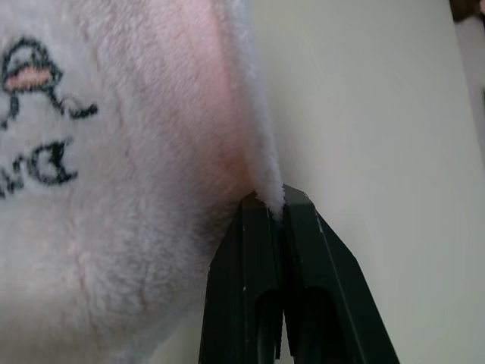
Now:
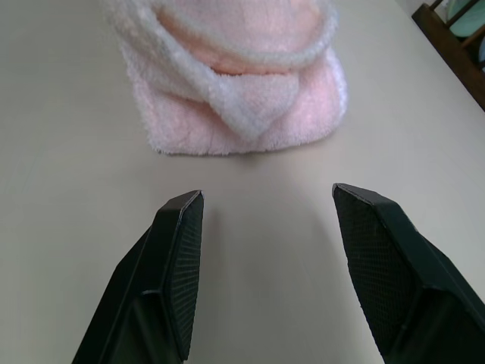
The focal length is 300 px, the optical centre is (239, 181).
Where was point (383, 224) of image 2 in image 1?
on the gripper
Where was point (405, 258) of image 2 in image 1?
on the gripper
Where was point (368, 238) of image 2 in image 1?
on the gripper
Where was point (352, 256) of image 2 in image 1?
on the gripper
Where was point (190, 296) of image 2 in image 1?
on the gripper
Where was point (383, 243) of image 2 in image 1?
on the gripper
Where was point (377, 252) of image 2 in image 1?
on the gripper
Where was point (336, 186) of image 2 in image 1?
on the gripper
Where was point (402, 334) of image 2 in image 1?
on the gripper
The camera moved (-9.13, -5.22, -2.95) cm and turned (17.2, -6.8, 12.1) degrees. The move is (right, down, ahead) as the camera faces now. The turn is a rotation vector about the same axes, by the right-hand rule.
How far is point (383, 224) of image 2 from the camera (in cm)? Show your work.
Match in image 1: it moves with the camera, so can't triangulate
Depth ≈ 6.8 cm
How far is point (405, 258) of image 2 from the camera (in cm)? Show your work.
Match in image 1: it moves with the camera, so can't triangulate
Depth ≈ 6.1 cm
